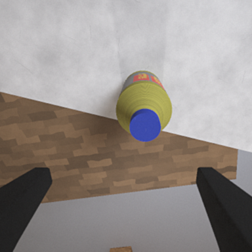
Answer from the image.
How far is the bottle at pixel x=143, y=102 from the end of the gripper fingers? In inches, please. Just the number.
4.2

